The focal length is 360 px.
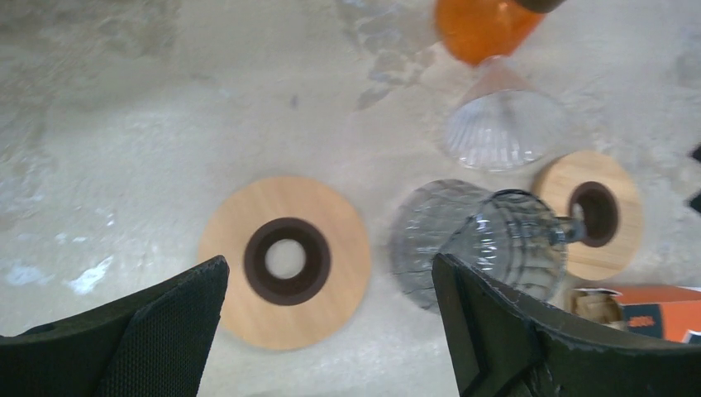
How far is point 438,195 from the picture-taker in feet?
0.995

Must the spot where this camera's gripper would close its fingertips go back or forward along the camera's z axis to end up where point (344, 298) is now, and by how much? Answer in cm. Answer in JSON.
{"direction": "forward", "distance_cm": 10.8}

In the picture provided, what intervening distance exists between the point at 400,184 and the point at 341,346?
0.139 metres

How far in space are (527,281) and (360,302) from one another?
12.5 cm

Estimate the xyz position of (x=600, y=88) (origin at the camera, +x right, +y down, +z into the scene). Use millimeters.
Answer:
(262, -122, 377)

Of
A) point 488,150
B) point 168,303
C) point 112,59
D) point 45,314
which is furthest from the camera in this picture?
point 488,150

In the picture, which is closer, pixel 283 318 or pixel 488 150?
pixel 283 318

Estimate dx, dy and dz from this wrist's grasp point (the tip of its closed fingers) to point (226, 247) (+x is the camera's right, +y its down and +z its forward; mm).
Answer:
(-78, 7, 88)

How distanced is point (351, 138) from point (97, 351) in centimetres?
24.5

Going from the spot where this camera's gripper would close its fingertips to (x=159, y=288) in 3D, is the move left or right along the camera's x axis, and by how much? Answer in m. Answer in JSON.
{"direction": "left", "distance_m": 0.049}

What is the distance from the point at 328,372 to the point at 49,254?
0.209m

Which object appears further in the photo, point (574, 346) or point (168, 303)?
point (168, 303)

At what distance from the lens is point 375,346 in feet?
0.936

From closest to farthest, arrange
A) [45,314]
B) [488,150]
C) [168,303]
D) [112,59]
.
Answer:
[168,303], [45,314], [112,59], [488,150]

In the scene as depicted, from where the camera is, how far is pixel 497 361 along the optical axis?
0.090 meters

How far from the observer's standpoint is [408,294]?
0.294 m

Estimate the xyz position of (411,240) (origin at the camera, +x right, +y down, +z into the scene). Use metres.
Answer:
(0.045, 0.032, 0.294)

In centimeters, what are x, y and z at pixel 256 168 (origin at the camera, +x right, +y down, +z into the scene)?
(-7.6, -2.5, 27.2)

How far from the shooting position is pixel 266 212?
0.246 m

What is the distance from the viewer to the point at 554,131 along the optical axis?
1.164ft

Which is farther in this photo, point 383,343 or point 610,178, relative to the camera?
point 610,178

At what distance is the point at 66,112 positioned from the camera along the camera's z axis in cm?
24.1

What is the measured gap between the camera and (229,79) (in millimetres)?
273

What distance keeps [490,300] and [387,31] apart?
28.2cm

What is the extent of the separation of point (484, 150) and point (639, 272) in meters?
0.218

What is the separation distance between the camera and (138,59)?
25.6 centimetres

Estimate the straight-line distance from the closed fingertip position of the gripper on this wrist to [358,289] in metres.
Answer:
0.118
